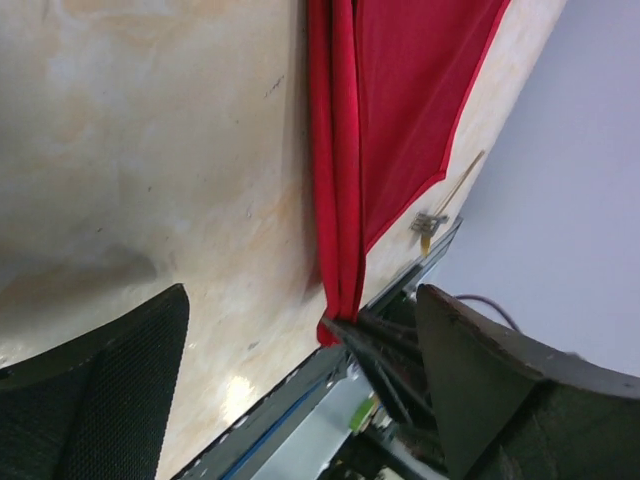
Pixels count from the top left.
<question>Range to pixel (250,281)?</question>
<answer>Roughly 0.207 metres.</answer>
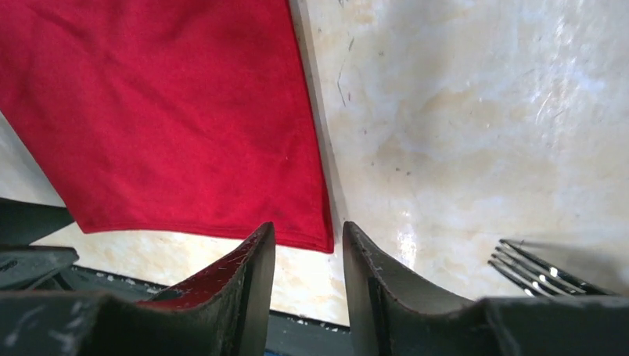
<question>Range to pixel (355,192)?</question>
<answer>Roughly 0.186 metres.</answer>
